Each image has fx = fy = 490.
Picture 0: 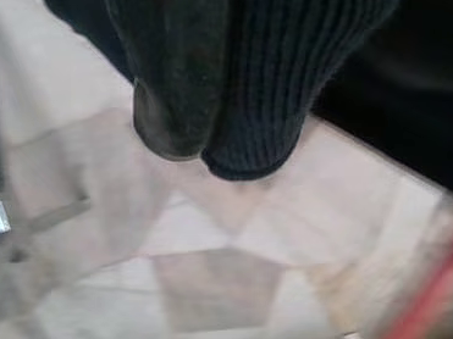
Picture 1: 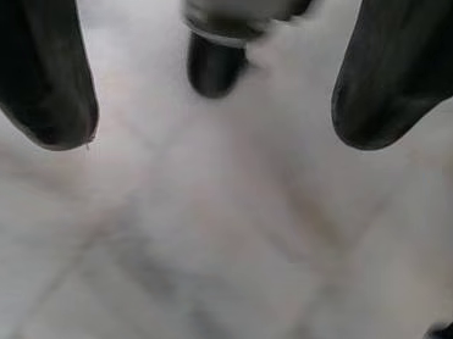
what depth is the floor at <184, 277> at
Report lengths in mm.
About 597 mm from the camera.
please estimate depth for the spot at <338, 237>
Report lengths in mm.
About 610 mm.
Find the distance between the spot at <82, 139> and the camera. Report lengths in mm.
99 mm or so.
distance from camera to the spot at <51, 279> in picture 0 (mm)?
Roughly 912 mm from the viewpoint.
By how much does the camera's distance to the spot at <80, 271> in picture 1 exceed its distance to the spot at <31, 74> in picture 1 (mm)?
The gap is 520 mm.
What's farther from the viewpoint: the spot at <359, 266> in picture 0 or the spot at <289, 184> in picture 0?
My answer is the spot at <359, 266> in picture 0.
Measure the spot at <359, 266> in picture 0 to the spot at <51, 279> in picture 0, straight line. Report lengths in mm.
The distance is about 651 mm.
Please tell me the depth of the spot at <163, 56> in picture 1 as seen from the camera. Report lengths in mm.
The depth is 588 mm.
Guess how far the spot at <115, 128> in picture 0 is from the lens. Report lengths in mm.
790 mm, roughly.
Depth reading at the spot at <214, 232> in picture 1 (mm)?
599 mm or so.
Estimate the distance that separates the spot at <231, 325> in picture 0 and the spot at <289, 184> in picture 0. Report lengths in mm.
About 373 mm.
